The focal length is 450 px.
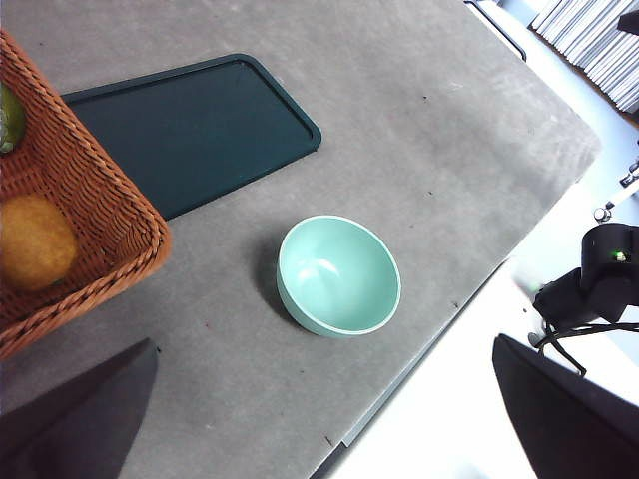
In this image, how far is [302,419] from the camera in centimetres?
38.0

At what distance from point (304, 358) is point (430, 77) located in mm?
544

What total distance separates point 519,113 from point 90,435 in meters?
0.857

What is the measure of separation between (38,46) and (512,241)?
0.604 metres

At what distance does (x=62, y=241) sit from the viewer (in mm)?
326

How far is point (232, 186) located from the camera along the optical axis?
1.544 ft

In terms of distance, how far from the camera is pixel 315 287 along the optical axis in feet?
1.476

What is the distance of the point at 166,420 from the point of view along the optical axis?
0.339m

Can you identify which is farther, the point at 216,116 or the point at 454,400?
the point at 216,116

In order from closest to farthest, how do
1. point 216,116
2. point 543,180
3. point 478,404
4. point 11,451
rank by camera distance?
1. point 11,451
2. point 478,404
3. point 216,116
4. point 543,180

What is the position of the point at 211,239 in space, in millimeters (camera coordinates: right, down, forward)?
(-111, -1, 434)

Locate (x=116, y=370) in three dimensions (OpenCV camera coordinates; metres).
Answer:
(-0.047, 0.029, 0.102)

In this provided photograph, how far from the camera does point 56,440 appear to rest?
3.28 inches

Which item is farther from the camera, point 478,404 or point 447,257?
point 447,257

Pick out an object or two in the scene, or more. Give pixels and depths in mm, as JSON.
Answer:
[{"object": "dark teal rectangular plate", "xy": [189, 125], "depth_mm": 491}, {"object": "empty teal bowl", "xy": [339, 277], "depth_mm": 463}, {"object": "brownish-orange fruit", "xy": [36, 242], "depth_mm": 315}]

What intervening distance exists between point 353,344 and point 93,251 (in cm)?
24.5

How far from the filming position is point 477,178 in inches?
25.96

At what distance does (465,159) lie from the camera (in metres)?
0.672
